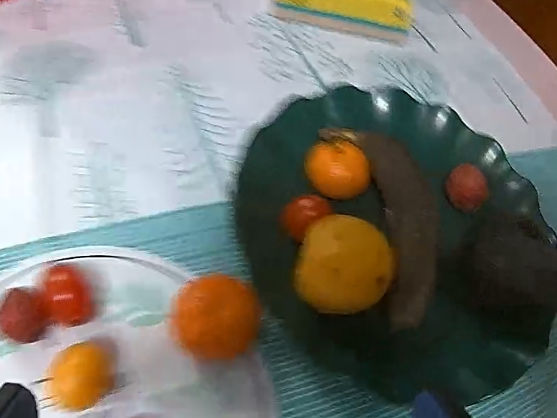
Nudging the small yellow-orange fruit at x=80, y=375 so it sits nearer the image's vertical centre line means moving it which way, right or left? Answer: Right
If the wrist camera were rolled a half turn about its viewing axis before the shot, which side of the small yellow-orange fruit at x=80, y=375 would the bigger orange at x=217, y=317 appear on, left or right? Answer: Left
